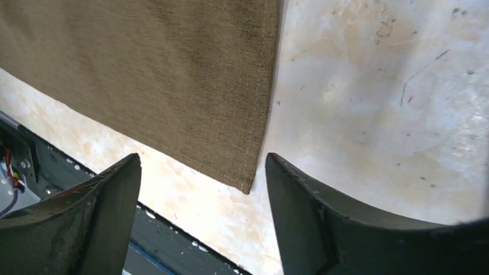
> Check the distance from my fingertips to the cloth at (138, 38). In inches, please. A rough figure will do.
5 inches.
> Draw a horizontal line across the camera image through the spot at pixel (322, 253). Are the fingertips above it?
Yes.
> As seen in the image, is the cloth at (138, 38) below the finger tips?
No.
